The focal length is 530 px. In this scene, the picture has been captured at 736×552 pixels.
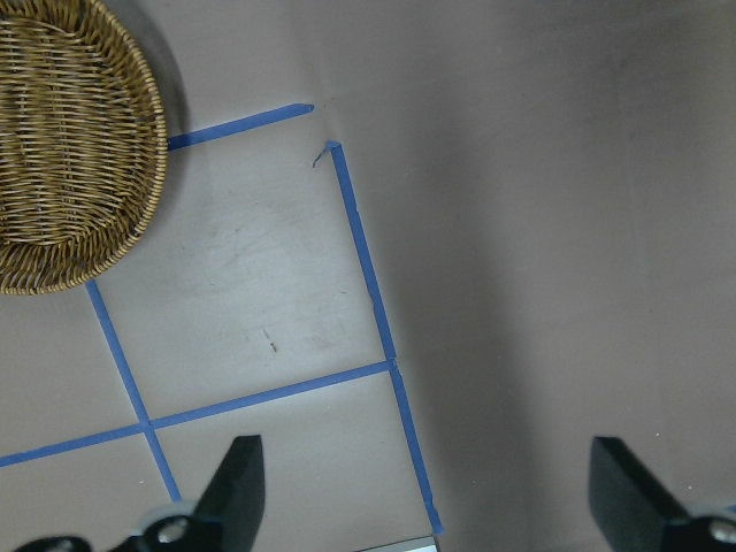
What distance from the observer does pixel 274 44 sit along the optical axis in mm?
418

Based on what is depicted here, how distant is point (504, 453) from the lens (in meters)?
0.51

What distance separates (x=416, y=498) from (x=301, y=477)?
11.3 centimetres

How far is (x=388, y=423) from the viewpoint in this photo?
19.52 inches

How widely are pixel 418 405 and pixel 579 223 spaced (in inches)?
8.54

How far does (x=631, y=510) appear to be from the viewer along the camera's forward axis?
120 millimetres

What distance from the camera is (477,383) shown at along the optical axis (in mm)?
490

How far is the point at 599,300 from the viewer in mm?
477

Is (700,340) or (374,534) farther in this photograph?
(374,534)

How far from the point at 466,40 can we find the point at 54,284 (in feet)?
1.24

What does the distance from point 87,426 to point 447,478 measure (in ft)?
1.11

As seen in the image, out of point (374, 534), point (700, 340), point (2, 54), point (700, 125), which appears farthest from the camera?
point (374, 534)

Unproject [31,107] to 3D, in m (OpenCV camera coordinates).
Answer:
(-0.268, -0.131, 0.415)

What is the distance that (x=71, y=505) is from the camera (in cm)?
50.3

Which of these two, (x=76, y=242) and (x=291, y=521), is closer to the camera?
(x=76, y=242)

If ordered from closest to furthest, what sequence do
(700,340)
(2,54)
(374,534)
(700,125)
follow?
1. (2,54)
2. (700,125)
3. (700,340)
4. (374,534)

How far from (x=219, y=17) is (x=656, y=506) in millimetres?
430

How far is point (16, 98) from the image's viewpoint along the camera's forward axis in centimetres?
41.3

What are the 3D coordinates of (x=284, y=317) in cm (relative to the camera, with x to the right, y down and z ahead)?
(-7.8, 3.8, 46.9)

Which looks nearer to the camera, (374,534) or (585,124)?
(585,124)

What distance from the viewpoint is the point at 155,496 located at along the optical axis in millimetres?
504

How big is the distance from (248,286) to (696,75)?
41.4 cm

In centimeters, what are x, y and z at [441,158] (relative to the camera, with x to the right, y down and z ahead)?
(5.7, -9.7, 44.3)
